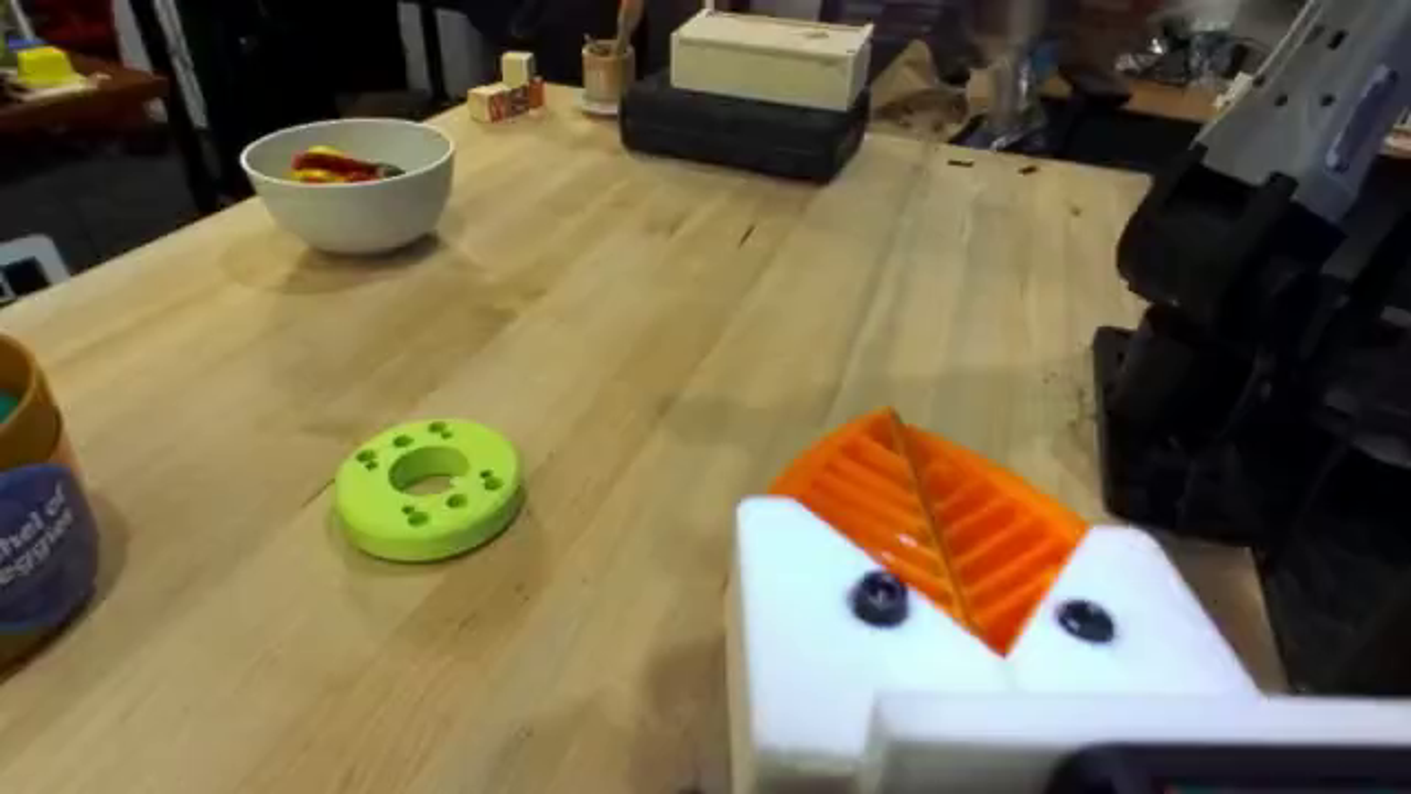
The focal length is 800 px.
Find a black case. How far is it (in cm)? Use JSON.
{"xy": [790, 142], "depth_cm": 77.9}
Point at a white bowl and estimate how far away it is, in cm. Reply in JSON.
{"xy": [364, 217], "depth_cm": 57.3}
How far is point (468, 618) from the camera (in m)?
0.35
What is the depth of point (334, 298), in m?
0.57
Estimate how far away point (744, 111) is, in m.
0.79
